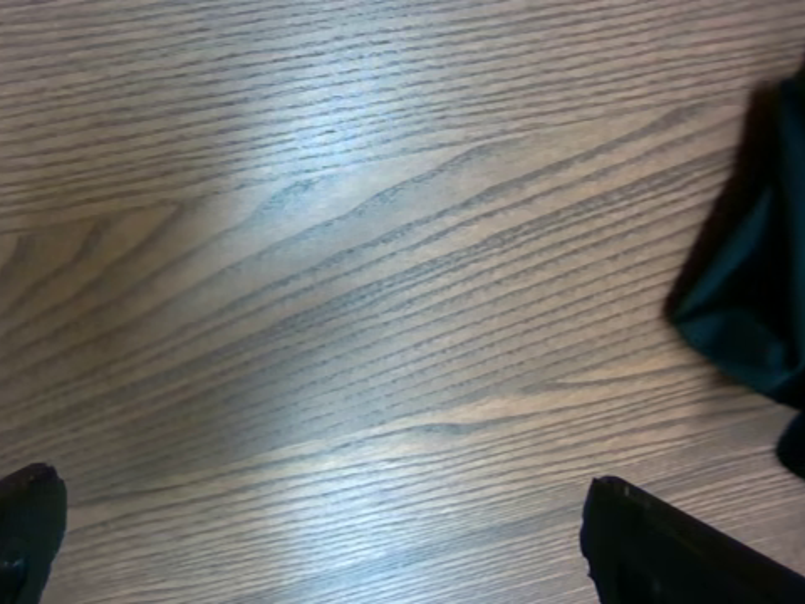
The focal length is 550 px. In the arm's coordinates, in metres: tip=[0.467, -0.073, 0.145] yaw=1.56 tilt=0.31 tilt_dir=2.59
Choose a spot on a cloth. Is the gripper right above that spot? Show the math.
Cloth: at (767, 312)
Where the gripper would land: (270, 314)
Gap right in the picture: about 0.237 m
Gap up in the picture: about 0.001 m
Picture right, in the arm's axes = (cos(yaw), sin(yaw)) = (cos(1.56), sin(1.56)) = (0.011, 1.000)
Picture up, in the arm's axes = (-sin(yaw), cos(yaw)) = (-1.000, 0.011)
Move = gap right * picture right + gap up * picture up = 0.237 * (0.011, 1.000) + 0.001 * (-1.000, 0.011) = (0.002, 0.237) m
New position = tip + move = (0.467, -0.073) + (0.002, 0.237) = (0.469, 0.164) m
Length of the move = sqrt(0.002^2 + 0.237^2) = 0.237 m
Lined up (within 0.02 m)? 0.237 >= 0.02, so no
